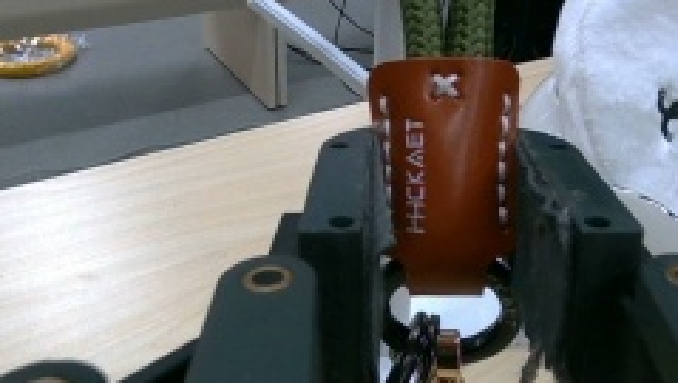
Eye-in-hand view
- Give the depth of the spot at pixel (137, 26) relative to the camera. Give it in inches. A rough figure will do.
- 91 inches from the camera.
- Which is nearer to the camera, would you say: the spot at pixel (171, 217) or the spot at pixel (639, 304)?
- I'd say the spot at pixel (639, 304).
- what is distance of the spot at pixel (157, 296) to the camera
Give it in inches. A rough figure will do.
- It's roughly 13 inches from the lens.
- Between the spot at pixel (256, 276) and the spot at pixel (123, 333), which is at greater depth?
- The spot at pixel (123, 333).
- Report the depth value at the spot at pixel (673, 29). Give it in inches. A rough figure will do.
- 10 inches, roughly.
